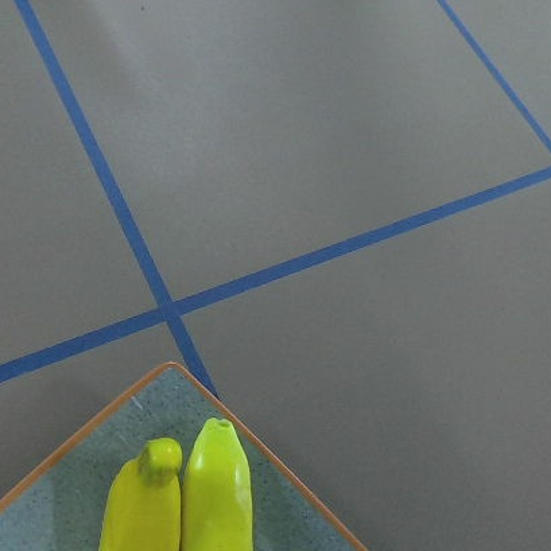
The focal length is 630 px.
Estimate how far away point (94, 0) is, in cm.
49.3
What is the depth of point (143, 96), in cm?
46.7
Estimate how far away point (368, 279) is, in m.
0.46
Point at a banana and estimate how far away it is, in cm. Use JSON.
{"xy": [140, 531], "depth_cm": 26.3}
